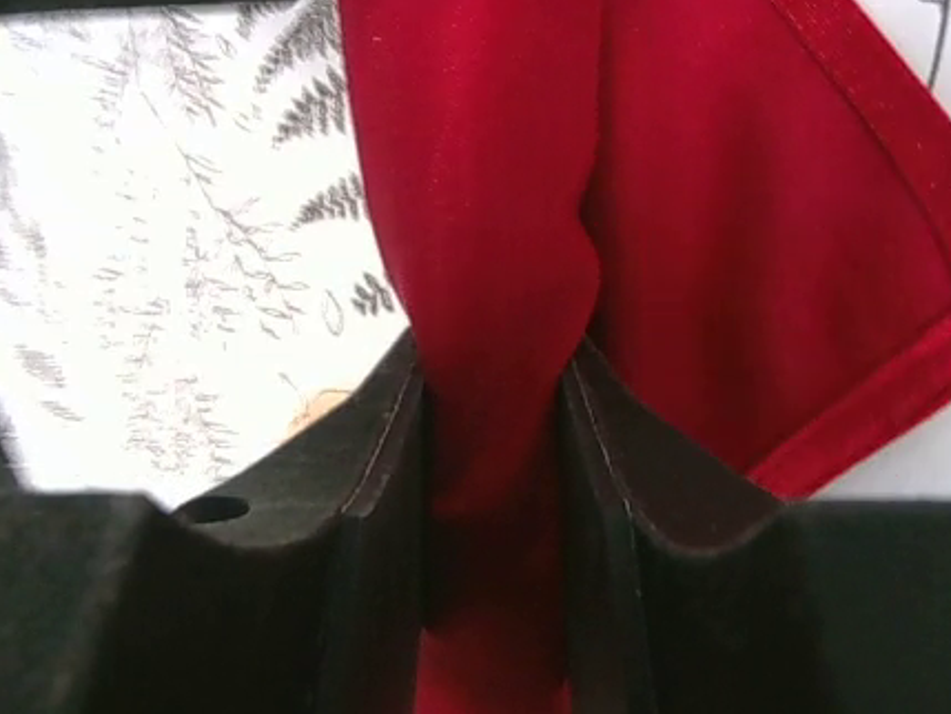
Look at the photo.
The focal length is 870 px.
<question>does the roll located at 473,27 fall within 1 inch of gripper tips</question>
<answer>No.</answer>
